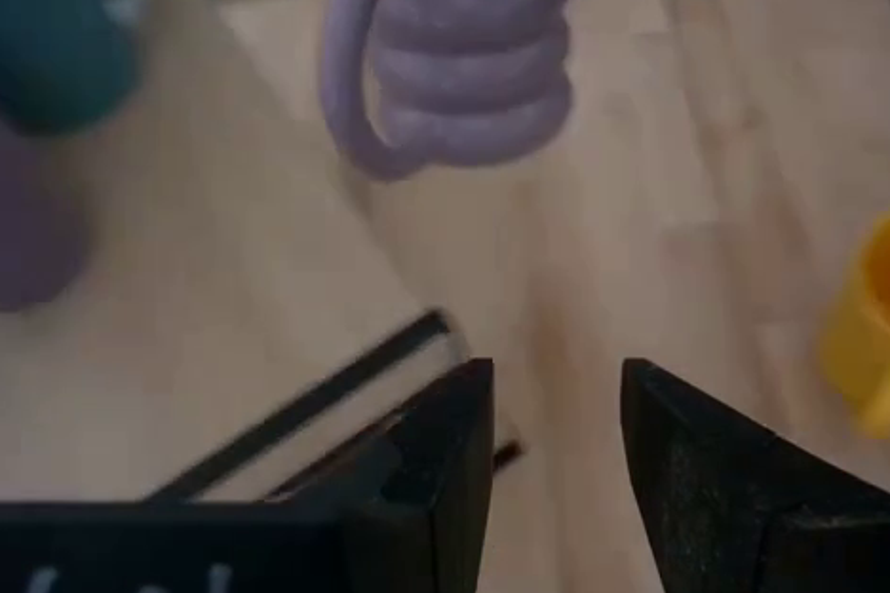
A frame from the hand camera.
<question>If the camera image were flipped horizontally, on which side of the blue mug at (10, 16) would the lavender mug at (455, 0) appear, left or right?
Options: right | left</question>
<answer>left</answer>
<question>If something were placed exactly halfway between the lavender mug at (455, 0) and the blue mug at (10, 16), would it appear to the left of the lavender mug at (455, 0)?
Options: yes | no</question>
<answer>yes</answer>
